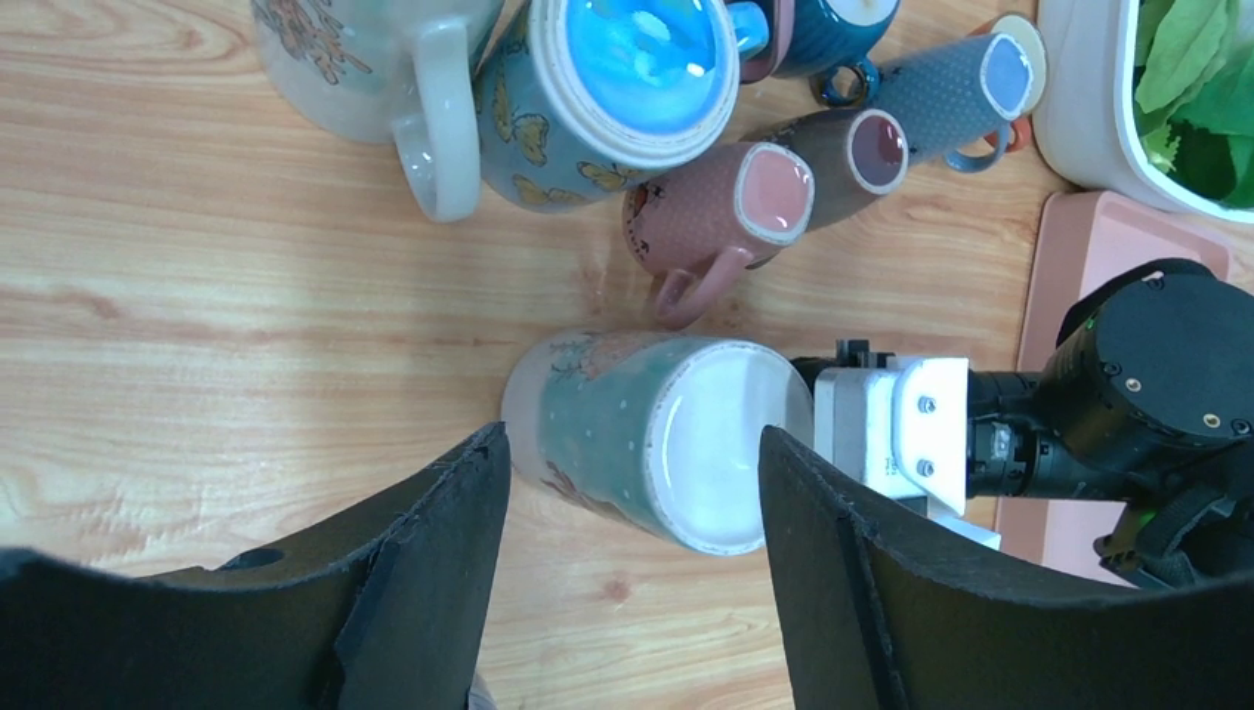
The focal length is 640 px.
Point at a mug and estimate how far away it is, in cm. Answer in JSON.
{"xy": [638, 410], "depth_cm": 21.4}
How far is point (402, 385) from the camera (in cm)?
30.2
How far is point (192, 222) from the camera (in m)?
0.26
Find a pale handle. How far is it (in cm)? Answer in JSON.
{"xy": [432, 126], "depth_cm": 22.1}
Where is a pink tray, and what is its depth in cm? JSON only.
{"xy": [1103, 232], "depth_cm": 51.6}
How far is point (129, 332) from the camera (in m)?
0.25
